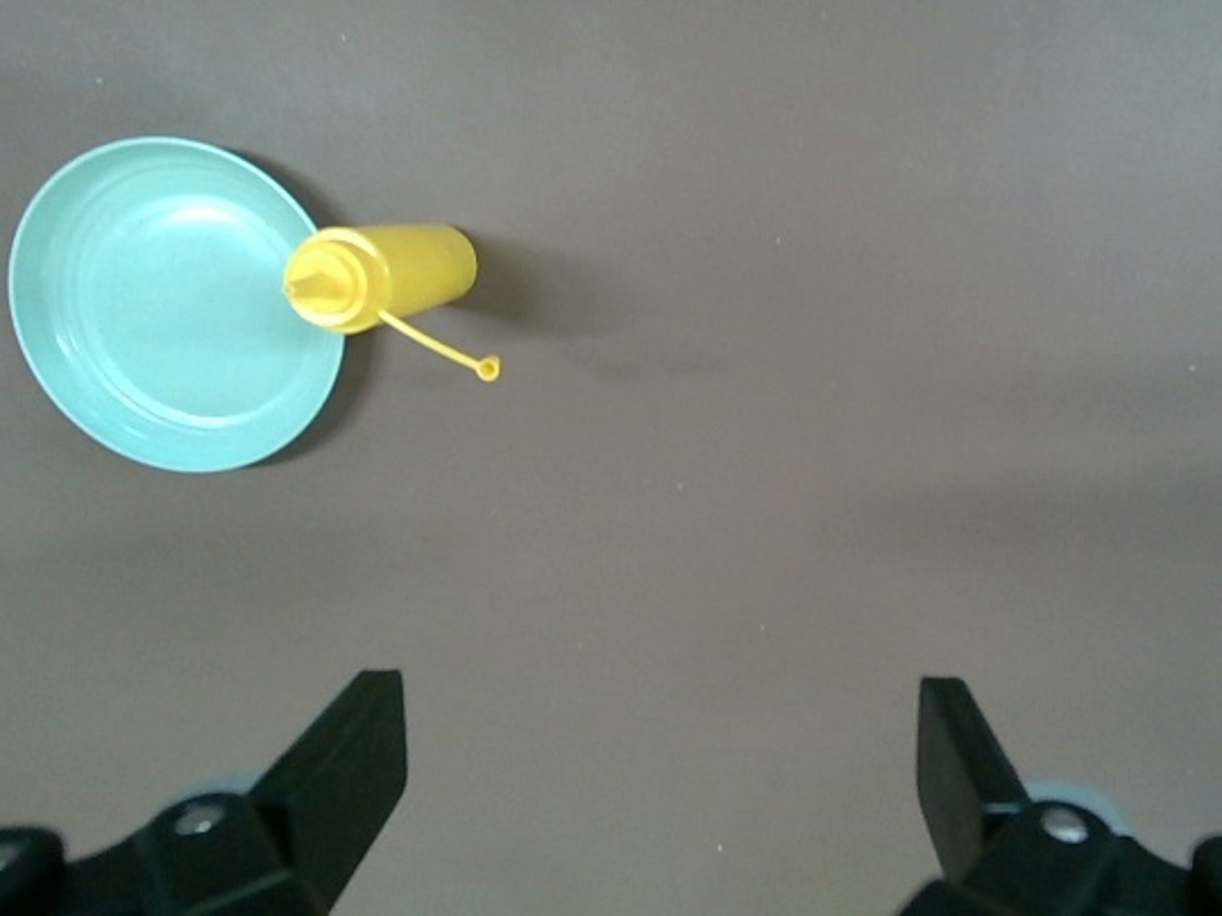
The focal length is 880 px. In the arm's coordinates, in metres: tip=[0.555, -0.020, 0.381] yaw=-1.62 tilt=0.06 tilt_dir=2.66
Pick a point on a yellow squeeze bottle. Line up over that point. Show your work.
Yellow squeeze bottle: pixel (384, 275)
Going straight down, the gripper lands at: (717, 369)
Offset right in the picture ≈ -0.146 m
Offset up in the picture ≈ 0.067 m
Picture right, in the arm's axes = (cos(yaw), sin(yaw)) = (cos(-1.62), sin(-1.62)) = (-0.049, -0.999)
Picture up, in the arm's axes = (-sin(yaw), cos(yaw)) = (0.999, -0.049)
Move = offset right × picture right + offset up × picture up = -0.146 × (-0.049, -0.999) + 0.067 × (0.999, -0.049) = (0.074, 0.143) m
Target = tip + move = (0.555, -0.020) + (0.074, 0.143) = (0.629, 0.123) m
Distance to move = √(0.074² + 0.143²) = 0.161 m
Lined up before moving (within 0.02 m)? 0.161 ≥ 0.02, so no
